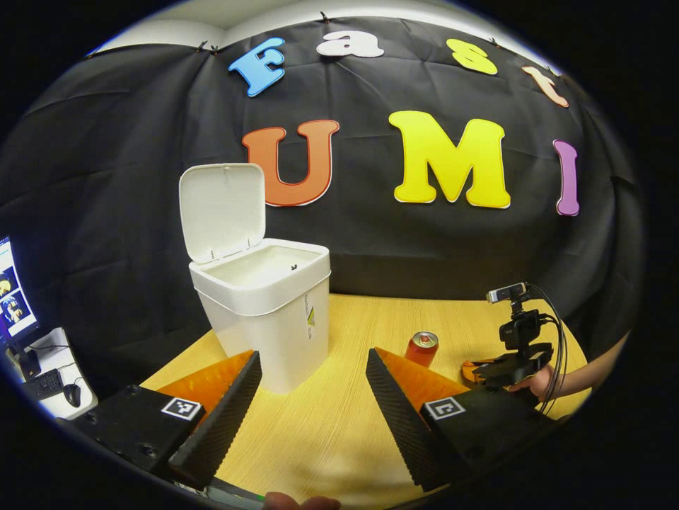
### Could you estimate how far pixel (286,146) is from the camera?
around 23.3 inches

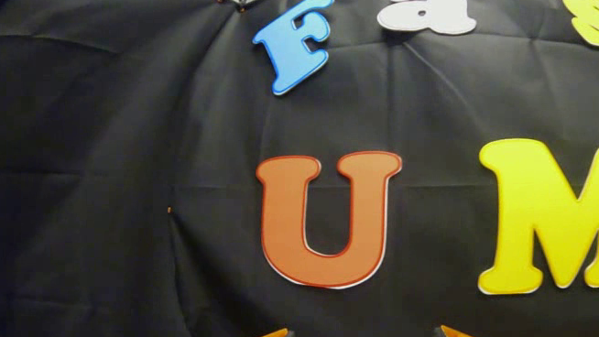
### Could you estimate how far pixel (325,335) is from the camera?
around 19.3 inches

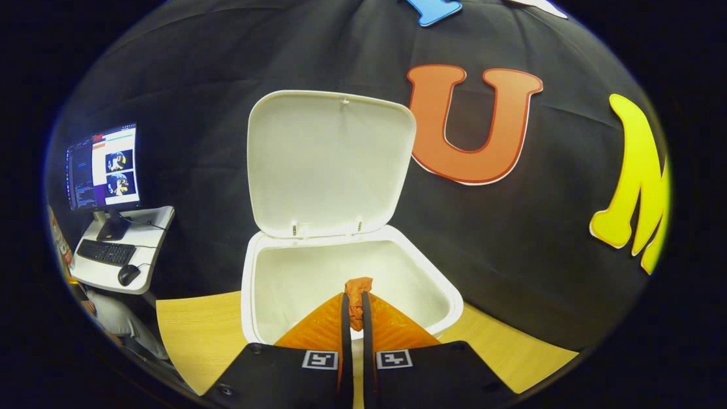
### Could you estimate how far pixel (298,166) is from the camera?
around 8.9 inches

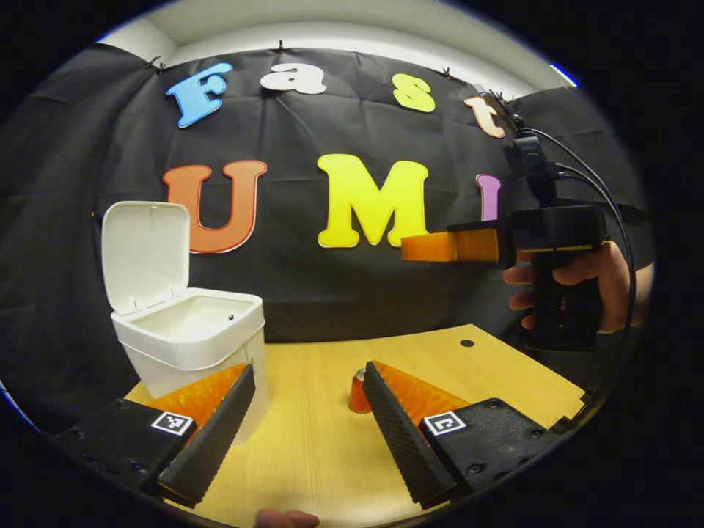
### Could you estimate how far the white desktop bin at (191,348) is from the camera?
around 7.5 inches

